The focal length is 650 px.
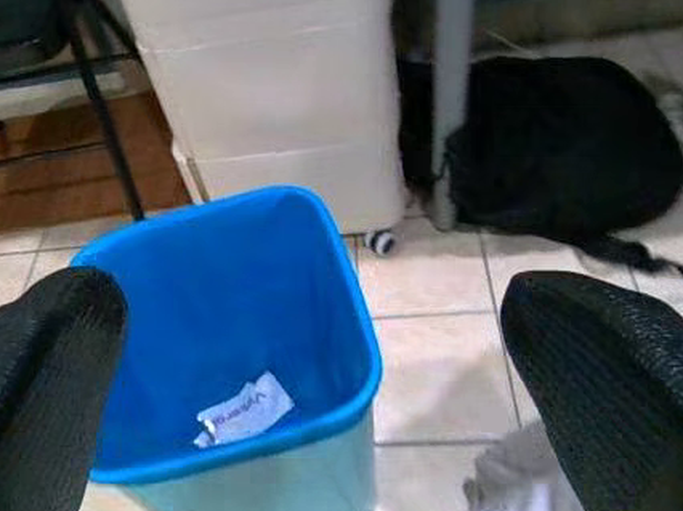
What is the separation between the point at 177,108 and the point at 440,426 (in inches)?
20.08

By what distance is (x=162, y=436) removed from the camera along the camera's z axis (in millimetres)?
735

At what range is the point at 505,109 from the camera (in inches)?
37.77

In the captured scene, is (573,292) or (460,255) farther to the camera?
(460,255)

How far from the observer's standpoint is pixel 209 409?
815 millimetres

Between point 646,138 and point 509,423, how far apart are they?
447 millimetres

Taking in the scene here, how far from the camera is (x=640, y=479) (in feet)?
0.238

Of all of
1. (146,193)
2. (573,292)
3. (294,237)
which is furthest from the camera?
(146,193)

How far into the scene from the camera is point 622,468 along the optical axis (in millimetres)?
76

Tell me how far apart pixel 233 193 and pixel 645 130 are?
1.905 ft

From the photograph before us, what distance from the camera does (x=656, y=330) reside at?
7.6 cm

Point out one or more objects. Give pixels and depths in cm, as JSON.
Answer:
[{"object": "crumpled white bag", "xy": [525, 494], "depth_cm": 38.9}]

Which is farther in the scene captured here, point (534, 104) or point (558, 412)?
point (534, 104)

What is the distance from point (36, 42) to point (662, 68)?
1016 mm

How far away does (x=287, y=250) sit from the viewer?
2.225ft

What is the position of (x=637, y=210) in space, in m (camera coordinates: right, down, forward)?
(0.399, -0.061, 0.927)

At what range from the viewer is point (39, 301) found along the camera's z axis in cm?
7.9

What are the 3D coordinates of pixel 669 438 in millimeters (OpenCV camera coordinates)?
(32, 18, 68)
